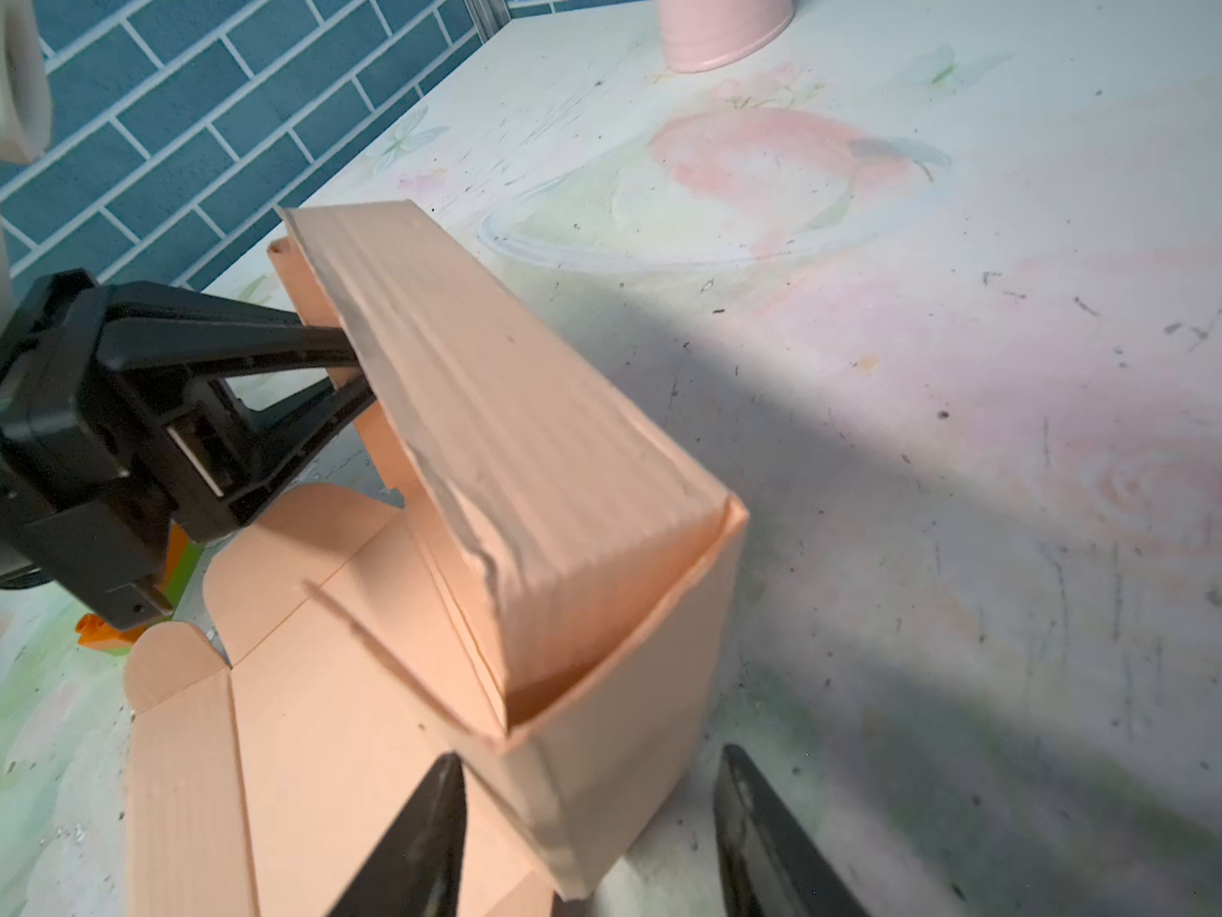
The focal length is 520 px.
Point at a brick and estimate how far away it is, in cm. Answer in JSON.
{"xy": [185, 97], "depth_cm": 50.9}
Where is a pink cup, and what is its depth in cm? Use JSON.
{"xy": [715, 33], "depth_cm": 34.9}
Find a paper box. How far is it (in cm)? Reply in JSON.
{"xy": [501, 622], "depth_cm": 6.3}
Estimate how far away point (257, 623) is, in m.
0.229
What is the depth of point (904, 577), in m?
0.155
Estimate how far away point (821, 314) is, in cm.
21.8
